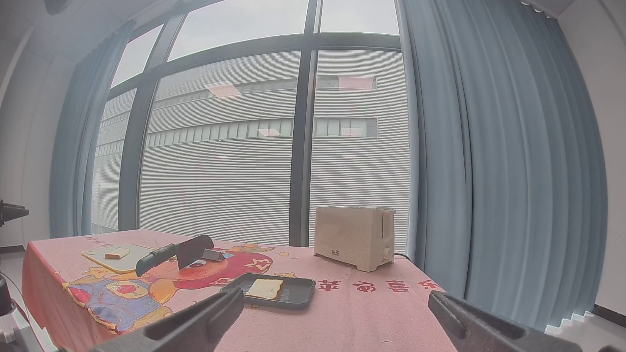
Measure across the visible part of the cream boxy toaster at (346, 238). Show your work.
Actual size ≈ 23.7 cm
Edge pixels: (314, 238), (393, 240)
Size in pixels = √((393 - 314)² + (240 - 238)²) = 79 px
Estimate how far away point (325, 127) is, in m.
1.091
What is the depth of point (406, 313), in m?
0.277
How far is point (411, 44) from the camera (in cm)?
86.3
